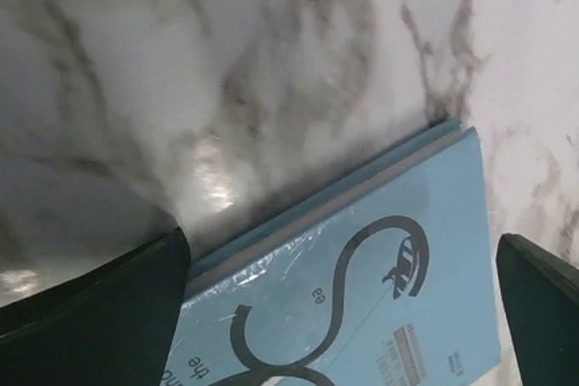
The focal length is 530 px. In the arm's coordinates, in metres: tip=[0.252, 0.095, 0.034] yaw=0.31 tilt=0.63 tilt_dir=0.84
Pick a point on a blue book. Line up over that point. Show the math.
Blue book: pixel (360, 348)
Spot straight below the gripper: (313, 216)
Error right in the image ≈ 0.012 m
Error up in the image ≈ -0.061 m
Image right, in the arm's axes = (cos(yaw), sin(yaw)) = (cos(0.31), sin(0.31)) = (0.952, 0.305)
Image up, in the arm's axes = (-sin(yaw), cos(yaw)) = (-0.305, 0.952)
Move = error right × image right + error up × image up = 0.012 × (0.952, 0.305) + (-0.061) × (-0.305, 0.952) = (0.030, -0.054) m
New position = tip + move = (0.252, 0.095) + (0.030, -0.054) = (0.282, 0.041) m
Distance to move = √(0.030² + (-0.054)²) = 0.062 m
Lined up before the move (within 0.02 m)? 0.062 ≥ 0.02, so no
